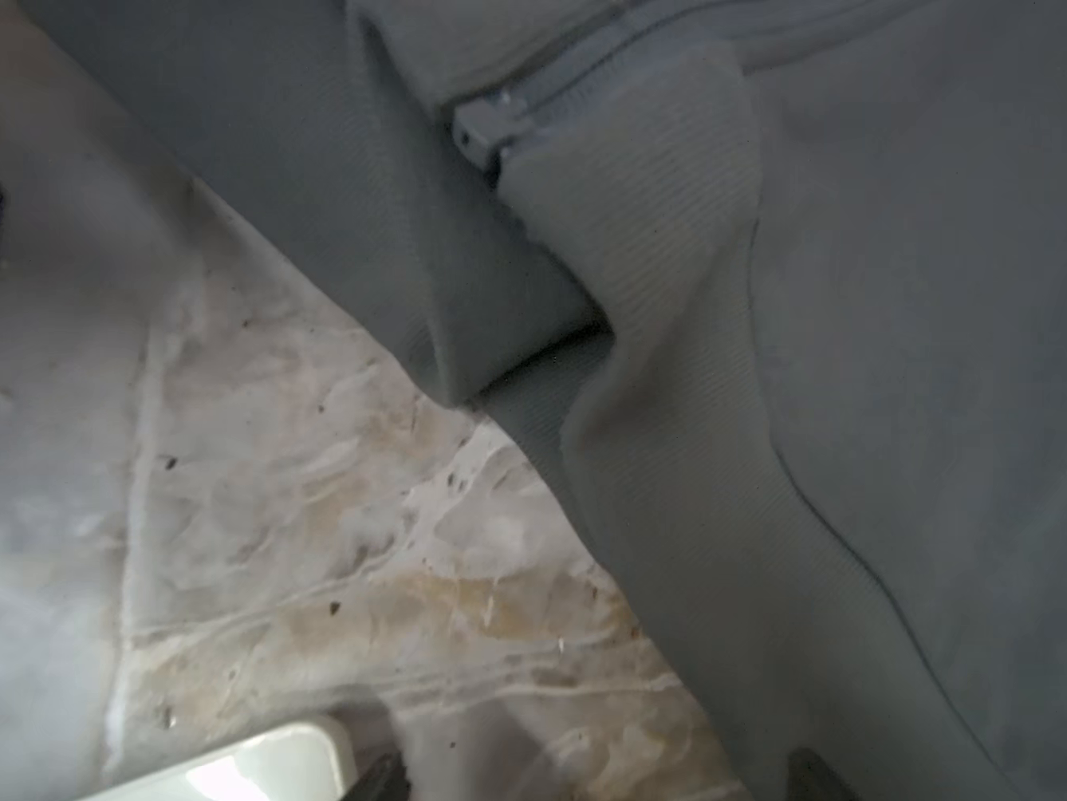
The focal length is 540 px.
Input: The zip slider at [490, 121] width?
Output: 0.4 inches
